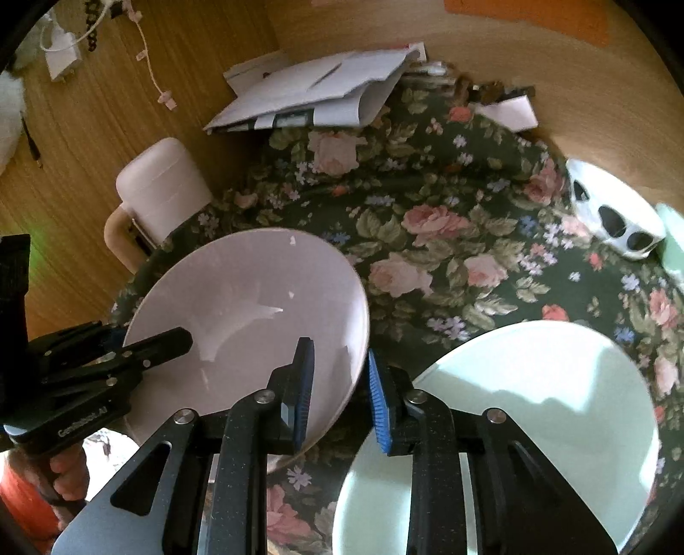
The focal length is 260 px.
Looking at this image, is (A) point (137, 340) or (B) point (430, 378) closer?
(B) point (430, 378)

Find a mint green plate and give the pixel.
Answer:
(513, 410)

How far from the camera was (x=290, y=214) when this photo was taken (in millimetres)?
281

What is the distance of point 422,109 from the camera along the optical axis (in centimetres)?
18.5

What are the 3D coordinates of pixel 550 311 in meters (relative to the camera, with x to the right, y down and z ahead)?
(0.158, 0.020, 0.144)

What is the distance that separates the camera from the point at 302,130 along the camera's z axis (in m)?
0.23

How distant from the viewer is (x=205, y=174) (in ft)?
0.90

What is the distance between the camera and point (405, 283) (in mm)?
192

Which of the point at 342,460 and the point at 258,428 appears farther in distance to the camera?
the point at 342,460

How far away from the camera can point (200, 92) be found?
23.0 cm

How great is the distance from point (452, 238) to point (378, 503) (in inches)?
7.86

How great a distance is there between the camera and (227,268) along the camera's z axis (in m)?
0.18

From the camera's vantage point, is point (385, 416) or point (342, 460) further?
point (342, 460)

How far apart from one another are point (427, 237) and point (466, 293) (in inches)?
2.49

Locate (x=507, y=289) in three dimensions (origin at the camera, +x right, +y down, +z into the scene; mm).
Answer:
(128, 5, 166)

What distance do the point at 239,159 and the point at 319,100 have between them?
193mm

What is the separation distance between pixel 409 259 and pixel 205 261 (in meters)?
0.16

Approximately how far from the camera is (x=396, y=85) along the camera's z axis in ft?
0.60
